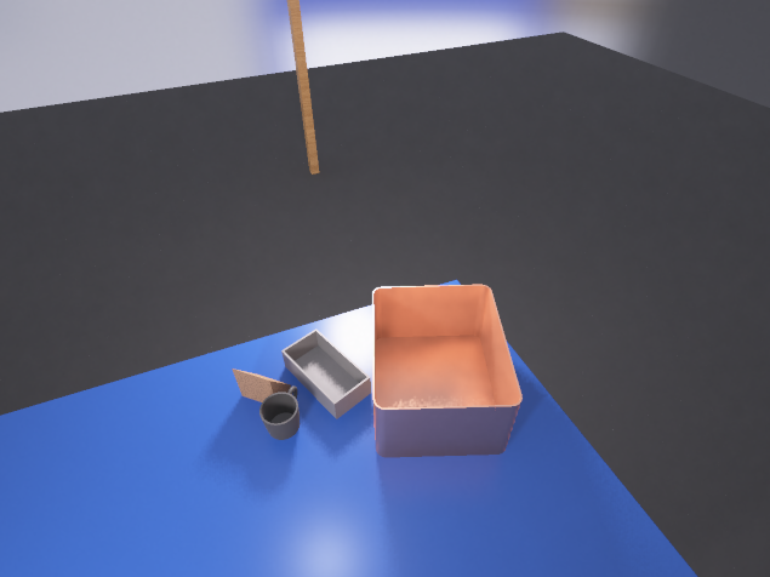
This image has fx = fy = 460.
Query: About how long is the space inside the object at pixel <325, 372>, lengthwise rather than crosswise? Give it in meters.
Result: 0.18 m
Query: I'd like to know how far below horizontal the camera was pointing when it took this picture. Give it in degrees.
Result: 42 degrees
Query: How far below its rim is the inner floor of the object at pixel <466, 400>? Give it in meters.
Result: 0.16 m
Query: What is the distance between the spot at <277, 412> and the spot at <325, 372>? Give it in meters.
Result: 0.14 m
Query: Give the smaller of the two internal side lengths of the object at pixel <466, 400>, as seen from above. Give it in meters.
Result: 0.25 m
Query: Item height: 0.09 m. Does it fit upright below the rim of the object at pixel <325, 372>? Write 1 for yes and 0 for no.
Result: 0
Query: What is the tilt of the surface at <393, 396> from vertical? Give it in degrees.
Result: 90 degrees
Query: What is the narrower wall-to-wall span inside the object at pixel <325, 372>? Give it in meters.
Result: 0.09 m
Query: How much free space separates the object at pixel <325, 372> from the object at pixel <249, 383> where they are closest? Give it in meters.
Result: 0.02 m
